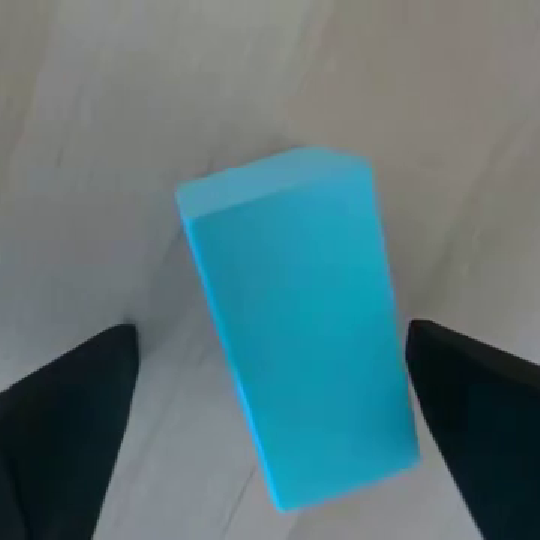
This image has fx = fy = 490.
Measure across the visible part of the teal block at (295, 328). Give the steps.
Actual size ≈ 2.9 cm
Edges: (225, 351), (394, 298)
Size in the image = √((394 − 225)² + (351 − 298)²) = 177 px
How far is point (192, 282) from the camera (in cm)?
10.1
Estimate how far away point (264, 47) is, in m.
0.09
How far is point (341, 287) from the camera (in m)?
0.08
